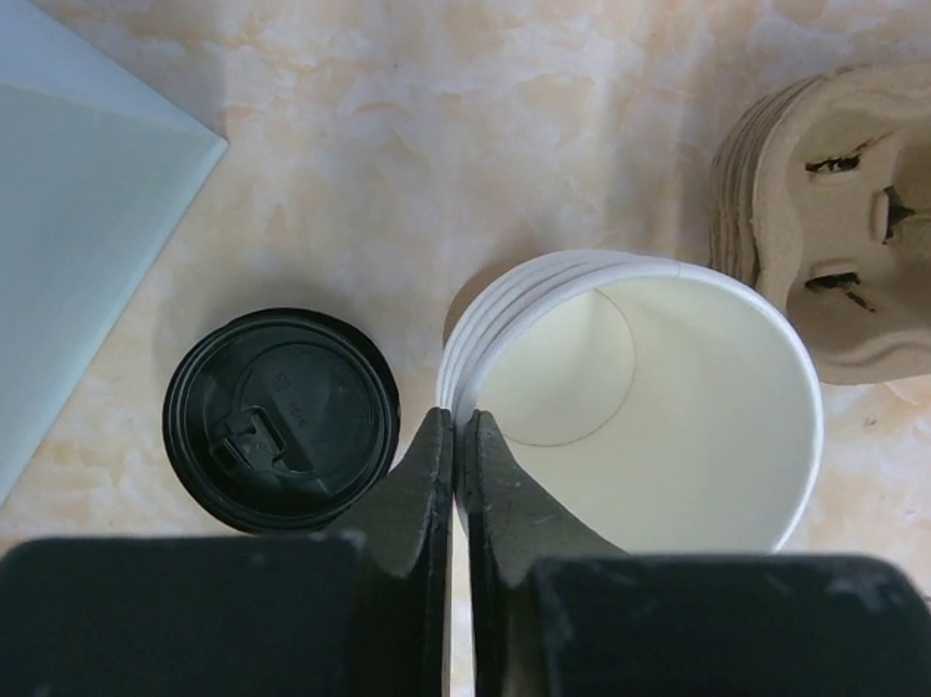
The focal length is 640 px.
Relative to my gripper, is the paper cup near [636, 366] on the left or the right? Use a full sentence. In this image, the paper cup near [636, 366] sits on the gripper's right.
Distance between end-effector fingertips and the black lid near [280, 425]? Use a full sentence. The black lid near [280, 425] is located 5.6 inches from the end effector's fingertips.
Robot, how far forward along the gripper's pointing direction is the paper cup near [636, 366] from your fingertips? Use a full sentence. In the pointing direction, the distance still to close between the jaws and the paper cup near [636, 366] is 1.9 inches.
